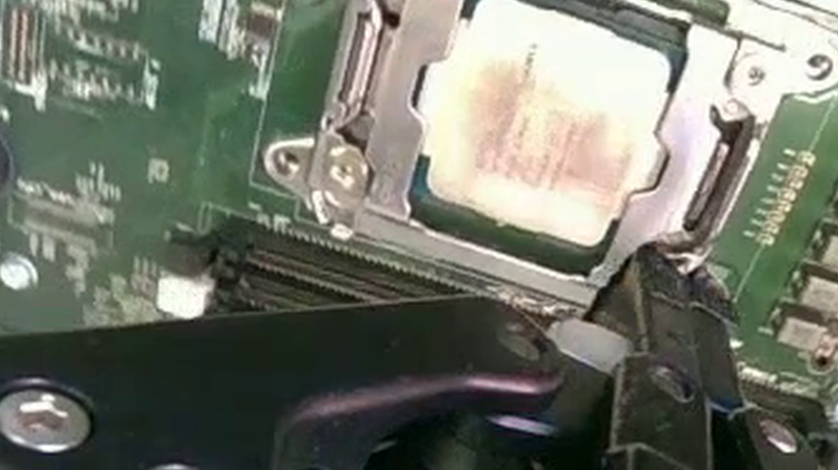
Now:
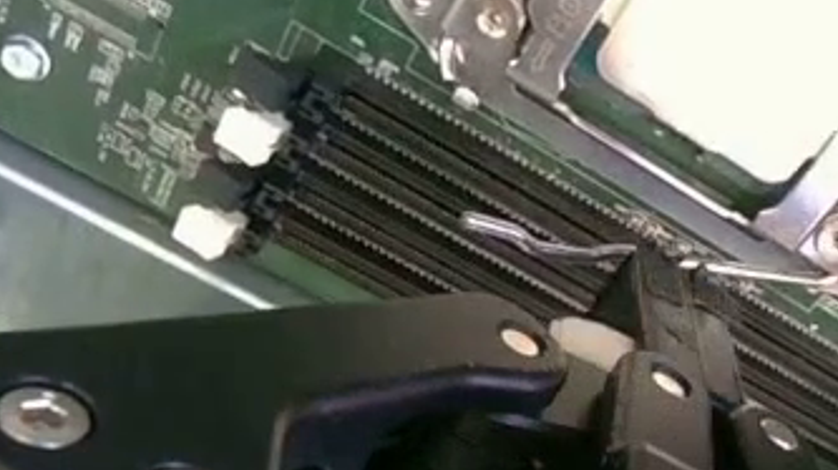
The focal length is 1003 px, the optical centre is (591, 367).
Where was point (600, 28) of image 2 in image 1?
[423, 160]
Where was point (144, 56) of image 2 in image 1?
[102, 251]
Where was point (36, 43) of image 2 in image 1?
[23, 260]
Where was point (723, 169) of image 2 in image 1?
[553, 243]
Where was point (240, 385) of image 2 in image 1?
on the gripper
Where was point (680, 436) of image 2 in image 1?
on the gripper
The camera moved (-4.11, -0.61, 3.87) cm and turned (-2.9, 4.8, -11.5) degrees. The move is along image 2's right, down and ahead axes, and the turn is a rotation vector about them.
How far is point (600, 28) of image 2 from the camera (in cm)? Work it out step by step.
In image 1: (423, 160)
Lens distortion: small
With the camera's turn undone = (423, 160) rotated by (2.9, -4.8, 11.5) degrees = (385, 64)
Parallax in x = 385 − 600 = -215 px
Pixels from centre = 385 − 591 = -206 px
Depth = (focal length × move right − pixels from centre × move ahead) ÷ parallax = (1003 × (-4.11) − (-206) × 3.87) ÷ (-215) = (-4122.33 − (-797.22)) ÷ (-215) = -3325.11 ÷ (-215) = 15.5 cm
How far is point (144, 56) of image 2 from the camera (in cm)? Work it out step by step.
In image 1: (102, 251)
Lens distortion: small
With the camera's turn undone = (102, 251) rotated by (2.9, -4.8, 11.5) degrees = (29, 84)
Parallax in x = 29 − 144 = -115 px
Pixels from centre = 29 − 591 = -562 px
Depth = (focal length × move right − pixels from centre × move ahead) ÷ parallax = (1003 × (-4.11) − (-562) × 3.87) ÷ (-115) = (-4122.33 − (-2174.94)) ÷ (-115) = -1947.39 ÷ (-115) = 16.9 cm
